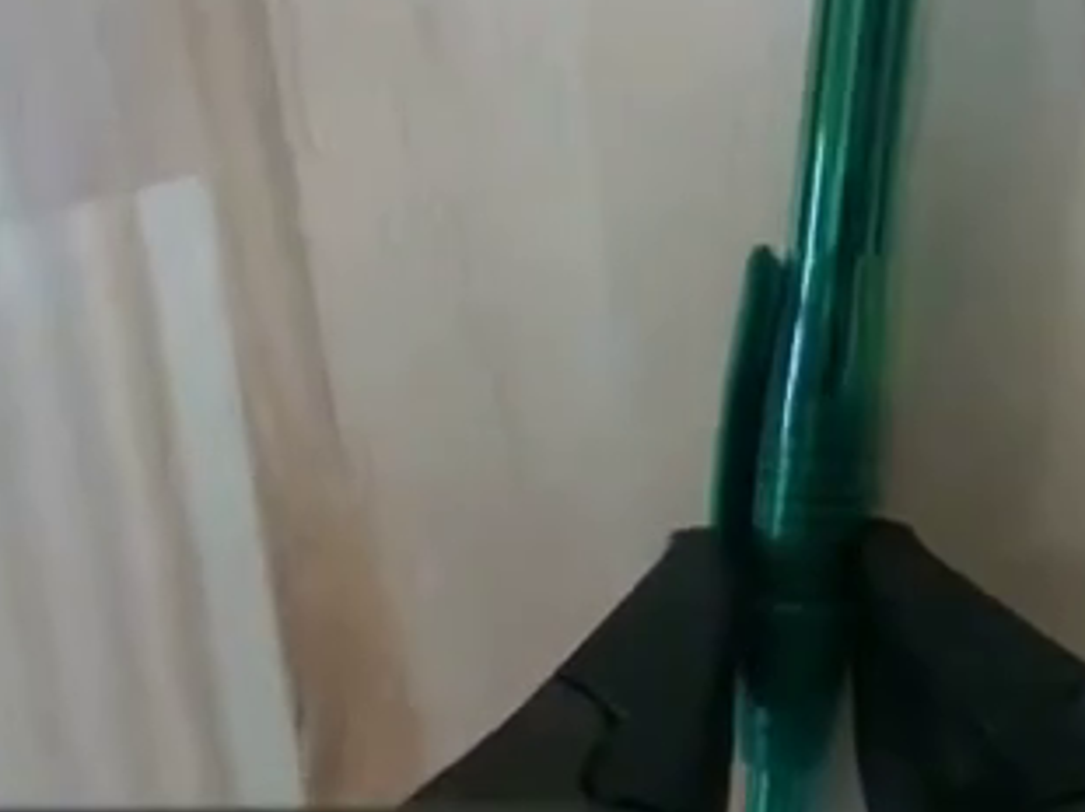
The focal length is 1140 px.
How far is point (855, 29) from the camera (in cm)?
8.9
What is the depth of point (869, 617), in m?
0.088
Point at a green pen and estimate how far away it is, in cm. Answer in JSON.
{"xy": [796, 484], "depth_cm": 9.2}
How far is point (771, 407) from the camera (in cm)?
9.3
